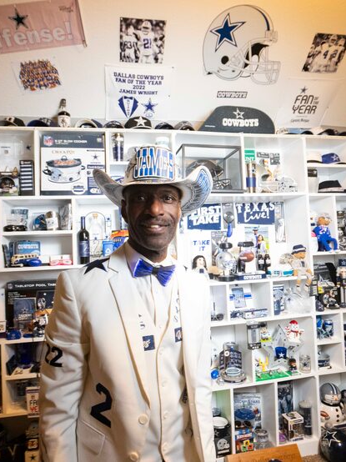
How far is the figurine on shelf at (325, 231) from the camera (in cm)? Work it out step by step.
Endpoints: (319, 216), (330, 251)
Physical size: about 34.7 cm
Size in the image = sqrt((330 - 319)^2 + (251 - 216)^2) = 37 px
Focal length: about 280 px
Distance from the camera = focal length * physical size / size in the image = 280 * 34.7 / 37 = 262.6 cm
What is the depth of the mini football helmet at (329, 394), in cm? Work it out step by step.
Endpoints: (330, 382), (330, 405)
Physical size: about 21.5 cm
Size in the image = 405 - 382 = 23 px
Distance from the camera = focal length * physical size / size in the image = 280 * 21.5 / 23 = 261.7 cm
